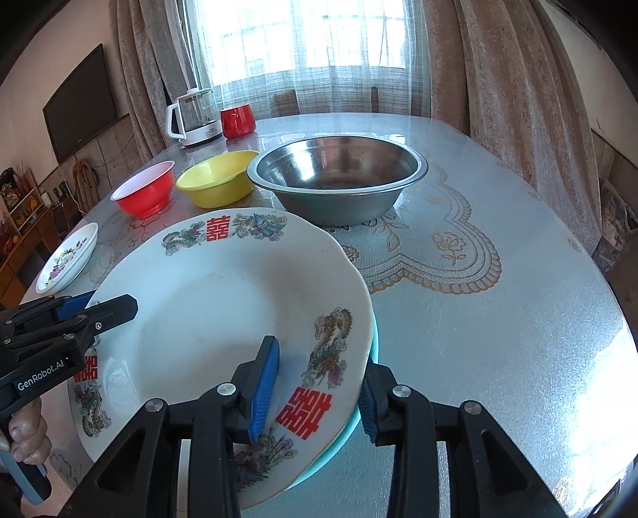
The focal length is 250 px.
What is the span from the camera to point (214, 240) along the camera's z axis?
0.18 m

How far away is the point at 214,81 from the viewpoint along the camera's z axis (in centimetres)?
79.8

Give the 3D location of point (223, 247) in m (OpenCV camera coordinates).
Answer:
(-0.068, -0.023, 0.175)

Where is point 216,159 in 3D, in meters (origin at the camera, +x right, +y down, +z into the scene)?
(-0.142, -0.173, 0.307)

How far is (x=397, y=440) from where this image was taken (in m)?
0.06

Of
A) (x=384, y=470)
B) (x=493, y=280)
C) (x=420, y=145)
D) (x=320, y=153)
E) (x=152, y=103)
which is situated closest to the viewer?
(x=384, y=470)

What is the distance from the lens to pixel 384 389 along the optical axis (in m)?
0.08

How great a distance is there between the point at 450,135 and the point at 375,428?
0.66 meters

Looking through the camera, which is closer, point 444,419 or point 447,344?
point 444,419

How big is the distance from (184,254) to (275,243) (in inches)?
3.05

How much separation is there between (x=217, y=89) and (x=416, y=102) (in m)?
0.90

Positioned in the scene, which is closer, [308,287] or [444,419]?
[444,419]

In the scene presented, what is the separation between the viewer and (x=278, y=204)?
26.5 centimetres

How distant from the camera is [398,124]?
0.53 meters

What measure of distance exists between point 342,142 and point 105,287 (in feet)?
0.91

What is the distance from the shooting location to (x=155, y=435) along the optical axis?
0.164 feet

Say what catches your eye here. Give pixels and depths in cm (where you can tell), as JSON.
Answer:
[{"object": "bench", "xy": [499, 319], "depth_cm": 13.9}, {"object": "teal plate", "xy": [343, 436]}]

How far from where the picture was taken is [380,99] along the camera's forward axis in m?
0.82
